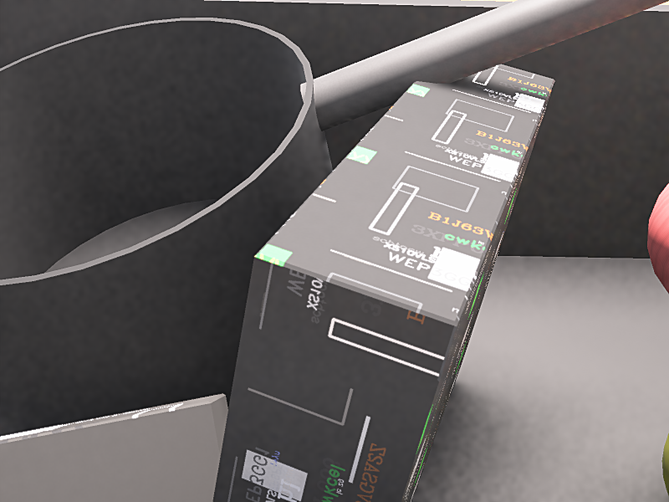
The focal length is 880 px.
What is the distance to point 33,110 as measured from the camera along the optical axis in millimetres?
462

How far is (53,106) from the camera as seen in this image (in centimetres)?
46.7

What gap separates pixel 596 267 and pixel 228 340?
0.316 m

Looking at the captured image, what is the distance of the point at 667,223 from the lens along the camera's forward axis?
0.328 m

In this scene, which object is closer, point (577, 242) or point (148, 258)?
point (148, 258)

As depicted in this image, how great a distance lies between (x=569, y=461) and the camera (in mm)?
437

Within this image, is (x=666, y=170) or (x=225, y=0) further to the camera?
(x=666, y=170)

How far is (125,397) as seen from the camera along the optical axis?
344 mm

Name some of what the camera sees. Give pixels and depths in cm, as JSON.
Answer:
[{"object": "box", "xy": [377, 297], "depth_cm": 21.3}, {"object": "pot", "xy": [166, 156], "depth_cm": 50.1}]

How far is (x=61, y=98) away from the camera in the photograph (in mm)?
467

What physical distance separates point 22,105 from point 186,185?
0.101 metres

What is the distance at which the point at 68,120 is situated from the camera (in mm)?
474

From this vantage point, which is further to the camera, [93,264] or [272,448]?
[93,264]

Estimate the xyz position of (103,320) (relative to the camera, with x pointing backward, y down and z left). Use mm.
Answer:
(-317, 25, 83)

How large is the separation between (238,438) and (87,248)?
0.288m

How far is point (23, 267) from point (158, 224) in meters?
0.077

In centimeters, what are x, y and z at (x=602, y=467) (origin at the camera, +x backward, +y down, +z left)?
(-43.4, 10.6, -13.2)

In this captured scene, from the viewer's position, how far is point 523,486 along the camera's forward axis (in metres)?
0.423
